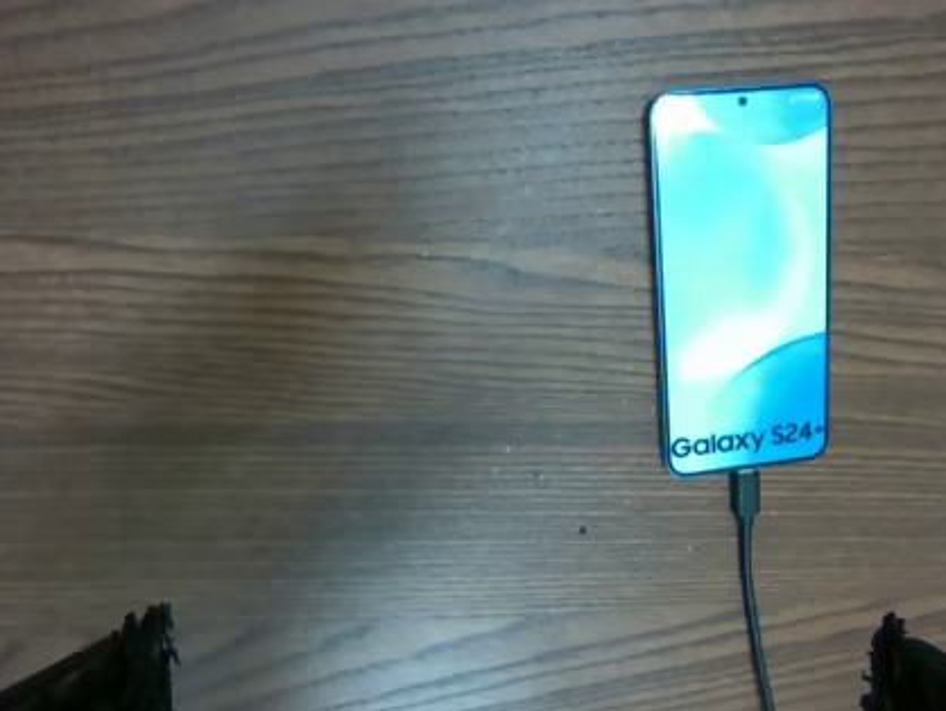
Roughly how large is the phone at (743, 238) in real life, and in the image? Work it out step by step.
True size ~ 15.6 cm
Opposite edges: (737, 89), (754, 467)
Size in pixels = sqrt((754 - 737)**2 + (467 - 89)**2) = 378 px
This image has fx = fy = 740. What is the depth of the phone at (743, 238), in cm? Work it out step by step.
Depth = focal length * true size / size in pixels = 740 * 15.6 / 378 = 30.5 cm
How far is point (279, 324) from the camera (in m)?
0.289
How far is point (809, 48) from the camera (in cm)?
29.5
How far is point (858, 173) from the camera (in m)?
0.310
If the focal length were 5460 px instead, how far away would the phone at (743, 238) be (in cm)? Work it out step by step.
Depth = focal length * true size / size in pixels = 5460 * 15.6 / 378 = 225.3 cm
